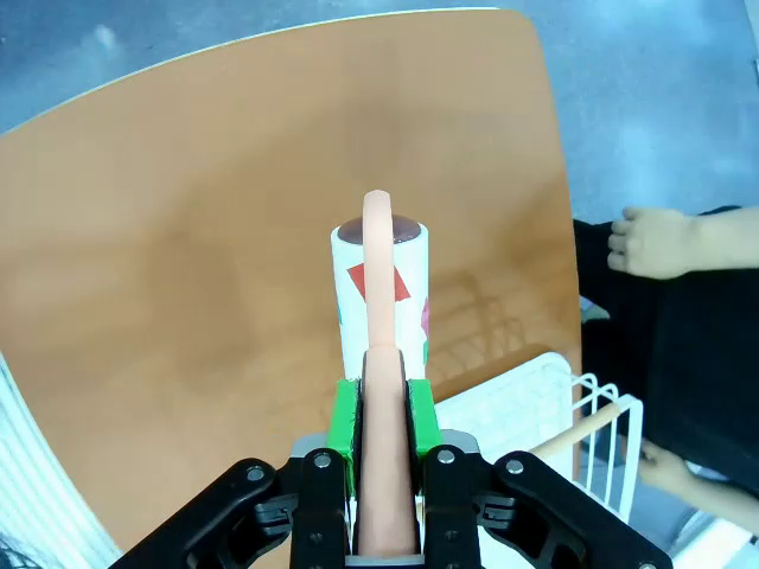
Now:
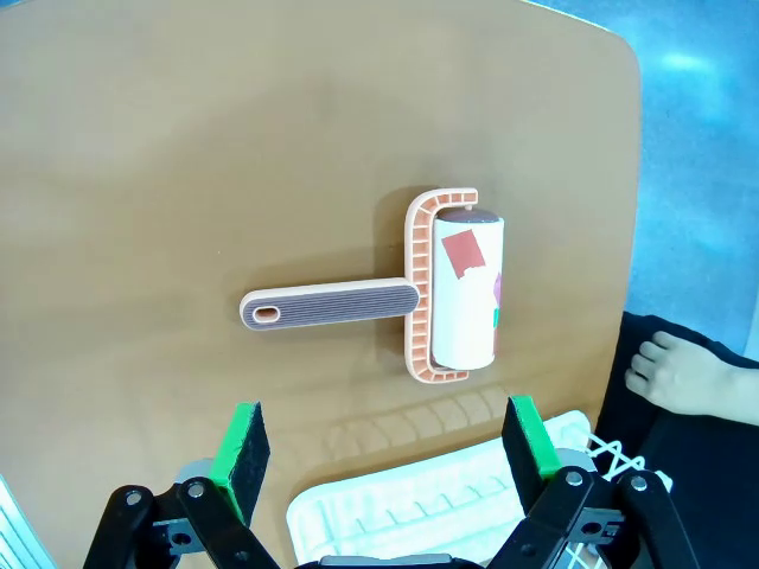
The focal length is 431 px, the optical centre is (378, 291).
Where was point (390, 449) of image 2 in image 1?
hidden
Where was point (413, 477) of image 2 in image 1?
hidden
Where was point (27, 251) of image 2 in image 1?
[67, 306]
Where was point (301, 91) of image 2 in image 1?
[237, 143]
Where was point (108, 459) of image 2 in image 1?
[156, 454]
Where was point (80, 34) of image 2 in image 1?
[66, 141]
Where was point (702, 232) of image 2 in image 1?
[706, 159]
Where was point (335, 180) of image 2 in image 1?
[278, 203]
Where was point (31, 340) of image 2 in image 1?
[82, 371]
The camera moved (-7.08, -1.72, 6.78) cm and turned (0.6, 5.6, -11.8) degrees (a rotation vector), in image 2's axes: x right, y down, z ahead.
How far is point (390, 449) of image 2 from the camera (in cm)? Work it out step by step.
Same point in image 1: hidden, so can't triangulate
Depth by eye ≈ 34.1 cm
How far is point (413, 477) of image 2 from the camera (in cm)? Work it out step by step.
Same point in image 1: hidden, so can't triangulate
Depth by eye ≈ 34.7 cm
